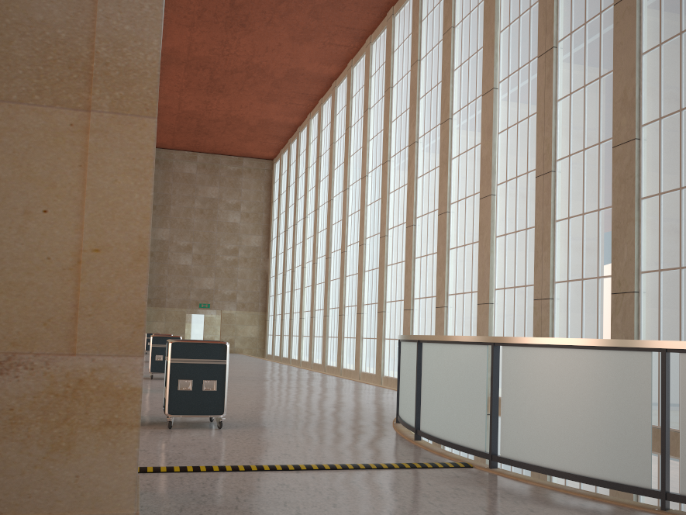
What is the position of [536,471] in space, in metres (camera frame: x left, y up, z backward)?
(-2.36, -2.60, -8.27)

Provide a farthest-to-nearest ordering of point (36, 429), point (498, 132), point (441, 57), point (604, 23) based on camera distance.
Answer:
point (441, 57) → point (498, 132) → point (604, 23) → point (36, 429)

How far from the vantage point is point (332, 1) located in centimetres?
3266

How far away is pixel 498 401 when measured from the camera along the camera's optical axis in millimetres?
9104

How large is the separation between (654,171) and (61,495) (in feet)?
46.1

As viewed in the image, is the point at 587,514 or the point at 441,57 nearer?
the point at 587,514

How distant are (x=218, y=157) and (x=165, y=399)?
165 ft

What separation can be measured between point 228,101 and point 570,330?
1355 inches

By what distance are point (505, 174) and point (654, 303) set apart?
7.85 m

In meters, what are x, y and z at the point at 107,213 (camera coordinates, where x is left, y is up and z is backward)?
(2.00, 0.37, -5.80)

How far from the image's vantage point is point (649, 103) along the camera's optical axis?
15774 mm

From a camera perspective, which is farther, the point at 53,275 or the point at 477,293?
the point at 477,293

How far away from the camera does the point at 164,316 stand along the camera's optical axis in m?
57.9

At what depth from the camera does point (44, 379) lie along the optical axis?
5.52 m

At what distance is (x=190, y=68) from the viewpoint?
4130 centimetres

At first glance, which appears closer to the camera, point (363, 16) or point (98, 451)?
point (98, 451)

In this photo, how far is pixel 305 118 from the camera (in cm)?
4987

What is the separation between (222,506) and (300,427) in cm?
601

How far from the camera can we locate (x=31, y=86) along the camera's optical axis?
5.77m

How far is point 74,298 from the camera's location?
5683mm

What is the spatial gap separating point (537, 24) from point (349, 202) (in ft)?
61.3

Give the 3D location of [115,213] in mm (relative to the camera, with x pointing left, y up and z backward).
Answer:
(1931, 371, -5825)

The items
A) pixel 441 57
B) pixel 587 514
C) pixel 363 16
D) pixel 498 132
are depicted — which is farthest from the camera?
pixel 363 16
